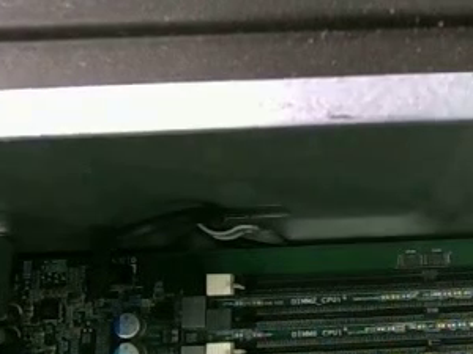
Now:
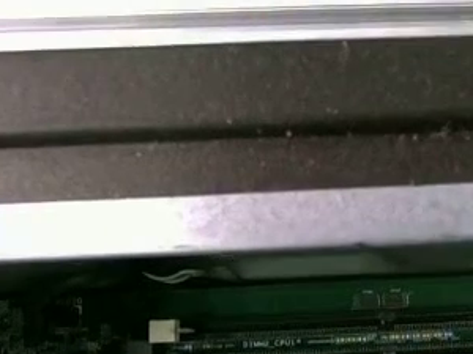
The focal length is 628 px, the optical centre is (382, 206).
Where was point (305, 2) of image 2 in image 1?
out of view
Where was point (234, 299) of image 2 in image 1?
[282, 258]
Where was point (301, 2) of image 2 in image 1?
out of view
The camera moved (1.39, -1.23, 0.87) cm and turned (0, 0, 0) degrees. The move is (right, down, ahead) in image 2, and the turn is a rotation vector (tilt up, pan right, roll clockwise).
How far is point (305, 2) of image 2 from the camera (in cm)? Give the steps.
Same point in image 1: out of view, so can't triangulate
Depth ≈ 24.1 cm
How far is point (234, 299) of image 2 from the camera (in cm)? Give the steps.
Same point in image 1: (282, 258)
Lens distortion: small
Without the rotation = (282, 258) rotated by (0, 0, 0) degrees = (282, 258)
Disparity in x = 282 - 234 = 48 px
Pixels from centre = 282 - 382 = -100 px
Depth = (focal length · move right - pixels from centre · move ahead) / disparity = (628 · 1.39 - (-100) · 0.87) / 48 = (872.92 - (-87)) / 48 = 959.92 / 48 = 20.0 cm
